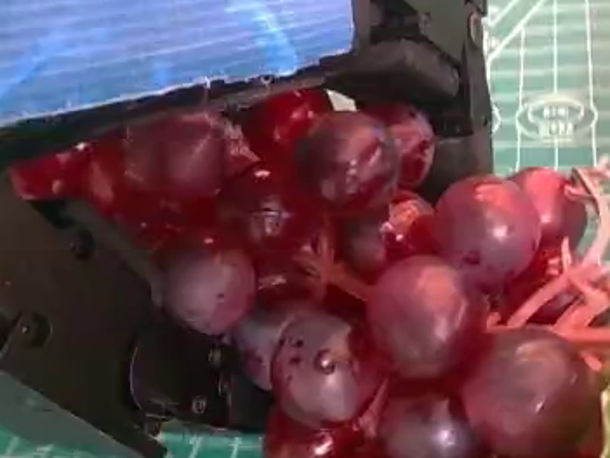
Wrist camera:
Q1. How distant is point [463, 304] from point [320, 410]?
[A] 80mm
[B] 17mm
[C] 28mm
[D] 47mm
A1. [C]

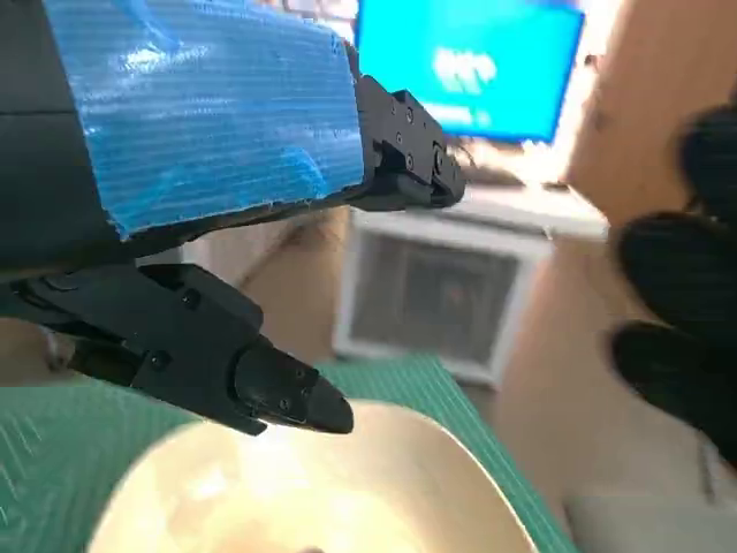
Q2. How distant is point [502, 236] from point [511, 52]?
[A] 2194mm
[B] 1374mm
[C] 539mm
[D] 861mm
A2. [C]

